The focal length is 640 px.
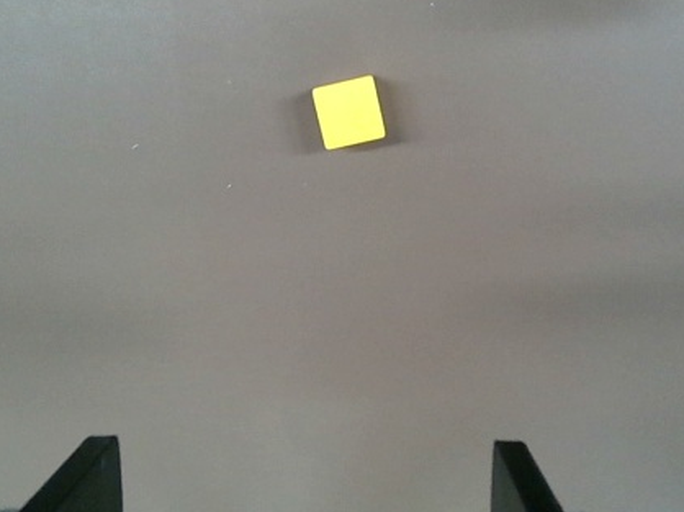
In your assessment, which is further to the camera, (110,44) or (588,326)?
(588,326)

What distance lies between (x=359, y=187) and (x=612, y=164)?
0.22m

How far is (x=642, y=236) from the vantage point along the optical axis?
22.08 inches

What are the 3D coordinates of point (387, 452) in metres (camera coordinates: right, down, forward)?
(0.045, 0.195, 0.638)

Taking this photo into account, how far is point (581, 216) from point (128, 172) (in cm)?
40.6

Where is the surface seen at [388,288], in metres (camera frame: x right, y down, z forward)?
(0.043, 0.030, 0.587)

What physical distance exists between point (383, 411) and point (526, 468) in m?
0.50

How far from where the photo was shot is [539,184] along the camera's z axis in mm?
551

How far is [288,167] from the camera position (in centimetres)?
55.8

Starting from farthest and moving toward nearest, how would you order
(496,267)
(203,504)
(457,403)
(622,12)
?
(203,504) → (457,403) → (496,267) → (622,12)

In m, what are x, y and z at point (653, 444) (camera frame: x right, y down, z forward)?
(0.306, 0.185, 0.621)

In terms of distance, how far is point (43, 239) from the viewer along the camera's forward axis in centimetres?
58.8

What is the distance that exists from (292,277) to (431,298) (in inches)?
5.11

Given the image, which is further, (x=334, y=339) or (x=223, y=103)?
(x=334, y=339)

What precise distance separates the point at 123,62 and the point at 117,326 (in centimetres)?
24.5

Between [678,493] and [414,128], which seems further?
[678,493]

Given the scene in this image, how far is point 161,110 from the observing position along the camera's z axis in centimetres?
54.8

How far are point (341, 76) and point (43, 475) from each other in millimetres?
504

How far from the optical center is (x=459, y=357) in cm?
60.3

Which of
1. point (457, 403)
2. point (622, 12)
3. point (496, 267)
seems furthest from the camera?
point (457, 403)

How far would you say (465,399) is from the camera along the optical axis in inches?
24.27

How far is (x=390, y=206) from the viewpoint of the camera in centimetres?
56.4

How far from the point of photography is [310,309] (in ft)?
1.96
